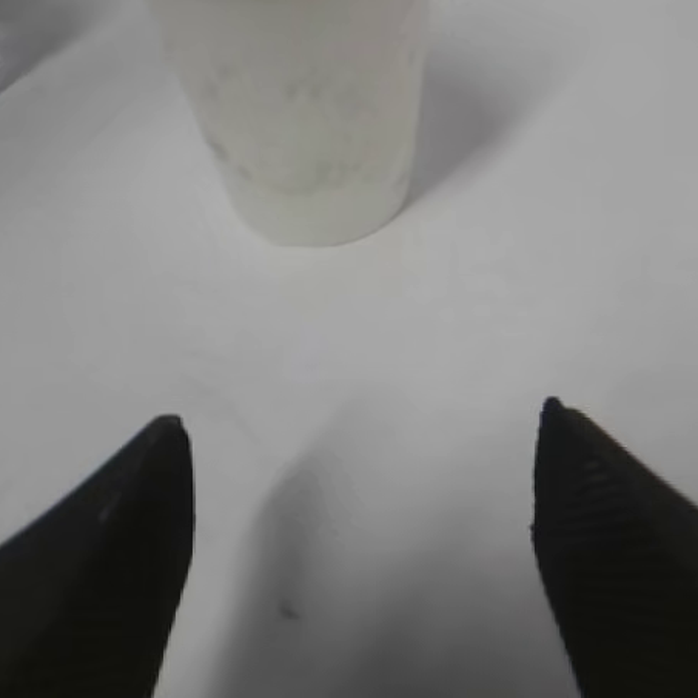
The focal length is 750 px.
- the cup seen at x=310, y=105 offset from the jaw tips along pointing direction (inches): 2.5
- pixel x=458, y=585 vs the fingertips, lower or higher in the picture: lower
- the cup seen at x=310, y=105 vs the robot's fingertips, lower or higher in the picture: higher
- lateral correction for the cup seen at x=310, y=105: left
